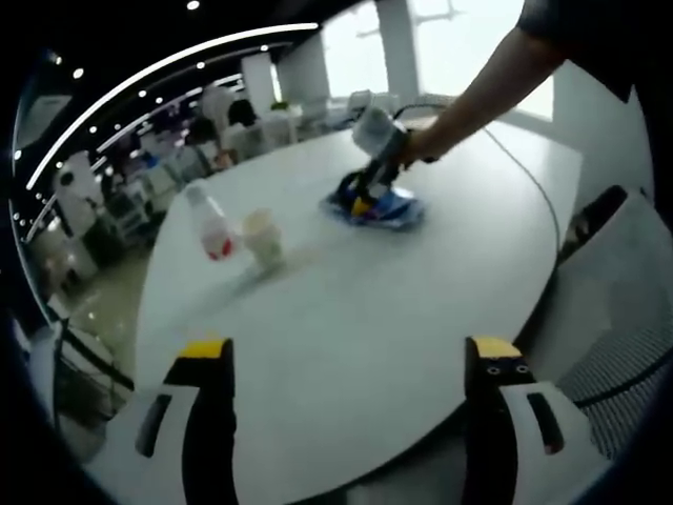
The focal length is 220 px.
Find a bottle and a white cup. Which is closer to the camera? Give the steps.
Bottle: at (216, 231), depth ~ 26.7 cm
White cup: at (260, 230), depth ~ 29.7 cm
Depths: 26.7 < 29.7
Closer: bottle
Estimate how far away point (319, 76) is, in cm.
381.1
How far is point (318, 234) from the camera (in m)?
0.408
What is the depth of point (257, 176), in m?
0.753
